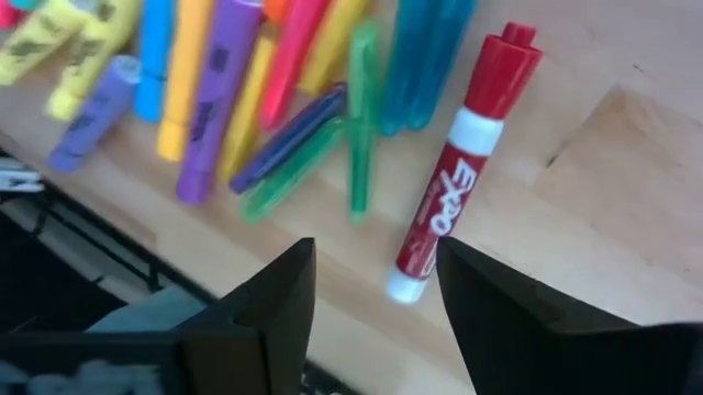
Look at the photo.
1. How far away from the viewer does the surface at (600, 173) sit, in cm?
12.5 centimeters from the camera.
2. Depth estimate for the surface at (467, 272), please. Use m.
About 0.090 meters from the camera.
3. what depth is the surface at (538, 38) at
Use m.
The depth is 0.116 meters.
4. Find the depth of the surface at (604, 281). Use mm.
Looks like 141 millimeters.
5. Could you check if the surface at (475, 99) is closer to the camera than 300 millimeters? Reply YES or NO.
YES.
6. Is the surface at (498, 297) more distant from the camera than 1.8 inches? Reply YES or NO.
YES.
